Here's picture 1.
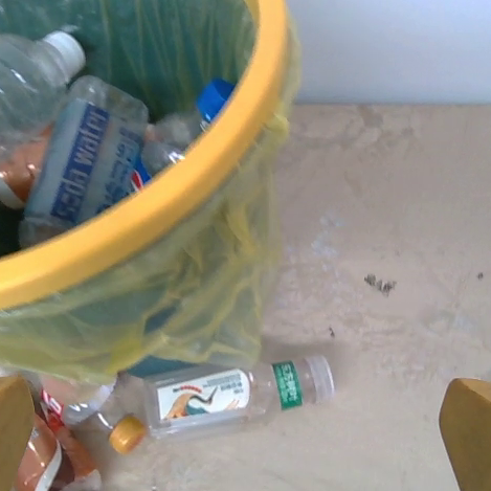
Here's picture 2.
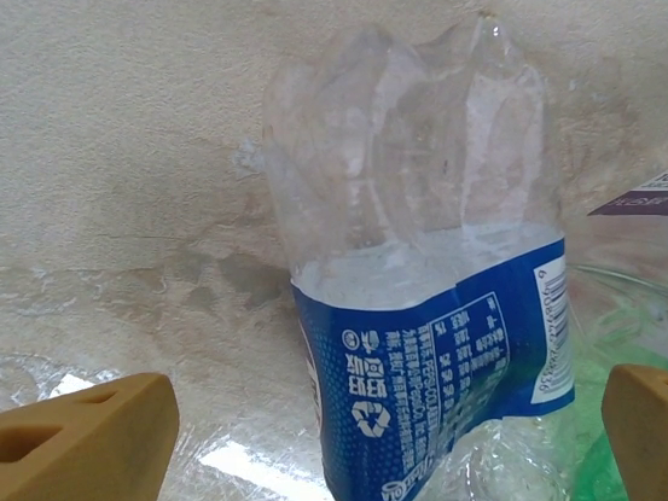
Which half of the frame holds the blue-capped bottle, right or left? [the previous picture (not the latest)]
left

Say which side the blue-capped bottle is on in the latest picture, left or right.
right

